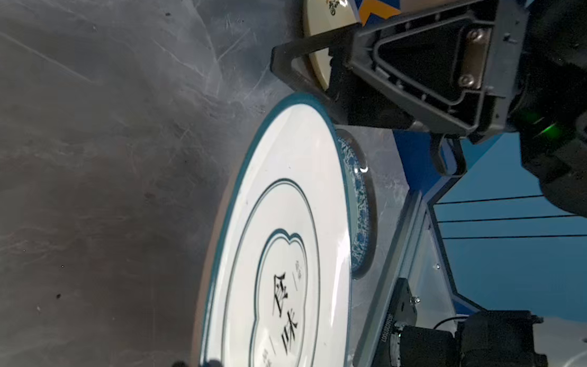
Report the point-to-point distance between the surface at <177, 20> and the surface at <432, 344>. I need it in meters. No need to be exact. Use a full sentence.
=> Measured point to point, the surface at <177, 20> and the surface at <432, 344> are 0.44 m apart.
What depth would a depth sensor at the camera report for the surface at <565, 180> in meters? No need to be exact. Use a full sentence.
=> From the viewpoint of this photo, the surface at <565, 180> is 0.29 m away.
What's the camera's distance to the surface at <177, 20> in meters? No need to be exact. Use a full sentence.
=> Seen from the camera, the surface at <177, 20> lies at a depth of 0.24 m.
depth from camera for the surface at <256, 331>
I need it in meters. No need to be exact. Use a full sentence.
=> From the lens, the surface at <256, 331> is about 0.14 m away.
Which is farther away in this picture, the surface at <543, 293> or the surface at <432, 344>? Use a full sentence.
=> From the camera's viewpoint, the farther of the surface at <543, 293> and the surface at <432, 344> is the surface at <543, 293>.
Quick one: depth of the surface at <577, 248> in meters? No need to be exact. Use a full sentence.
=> The depth of the surface at <577, 248> is 0.71 m.
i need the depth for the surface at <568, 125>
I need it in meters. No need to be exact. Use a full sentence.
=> The distance between the lens and the surface at <568, 125> is 0.28 m.
